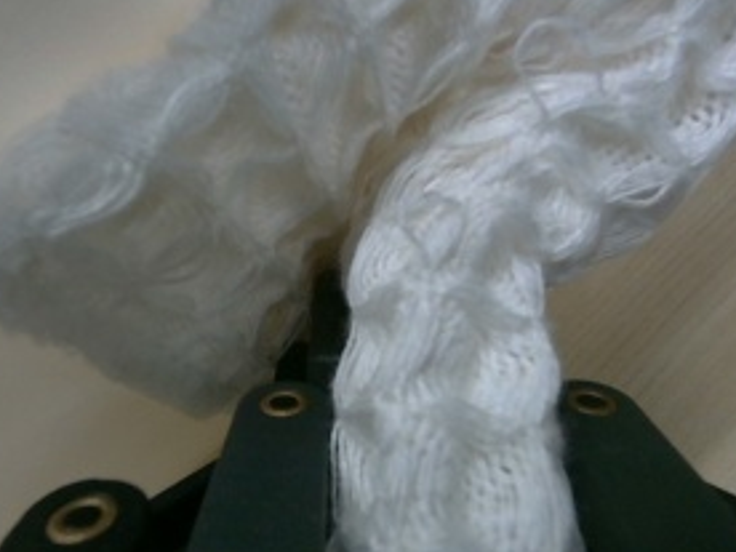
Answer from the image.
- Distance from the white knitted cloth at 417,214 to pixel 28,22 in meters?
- They're about 0.199 metres apart.
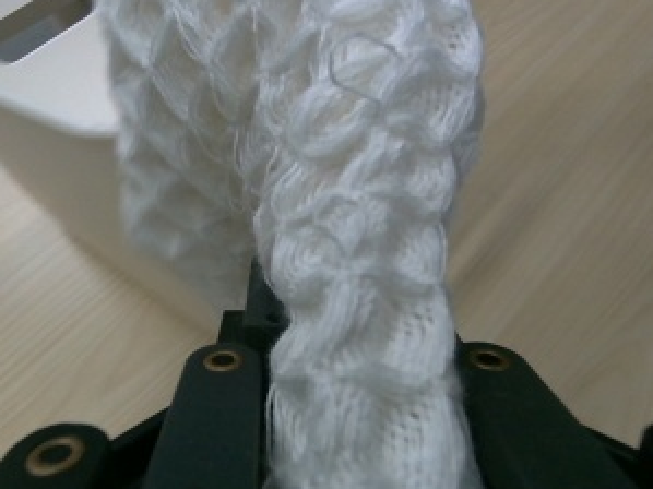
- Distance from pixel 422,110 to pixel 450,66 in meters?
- They're about 0.009 metres apart.
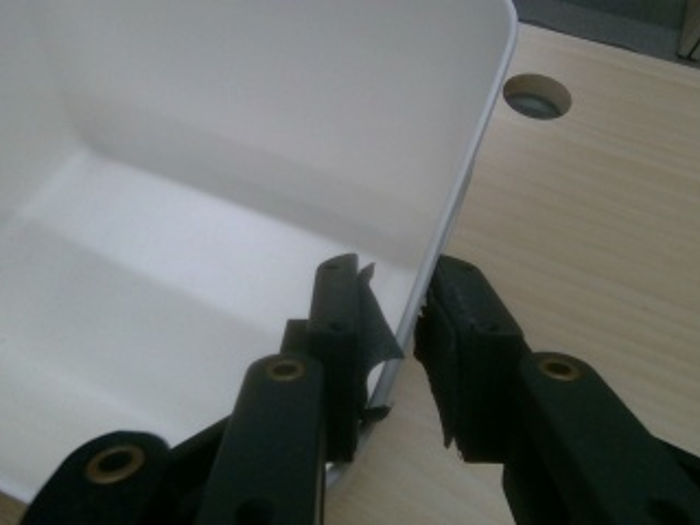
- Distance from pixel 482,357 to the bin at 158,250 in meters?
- They're about 0.237 metres apart.
